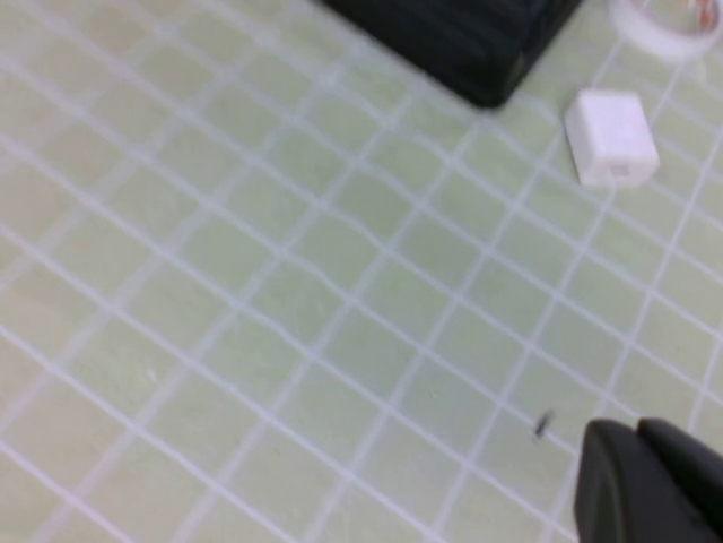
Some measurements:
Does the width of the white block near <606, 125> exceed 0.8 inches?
yep
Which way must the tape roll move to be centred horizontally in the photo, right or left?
left
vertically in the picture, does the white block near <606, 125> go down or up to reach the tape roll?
up
